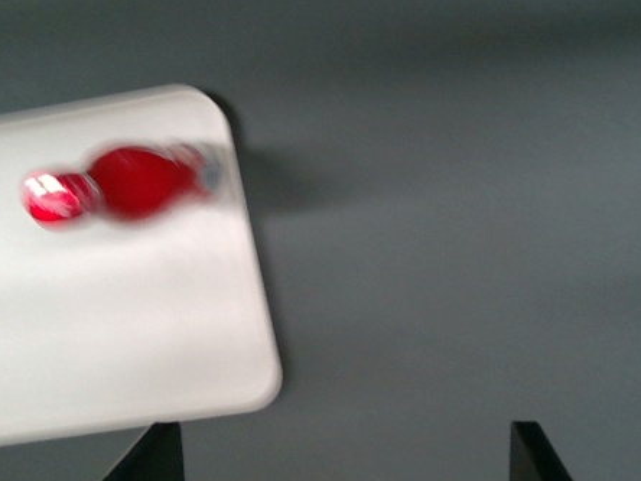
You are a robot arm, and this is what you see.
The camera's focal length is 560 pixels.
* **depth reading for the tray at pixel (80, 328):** 477 mm.
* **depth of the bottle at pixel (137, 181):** 303 mm.
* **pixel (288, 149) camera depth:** 434 mm.
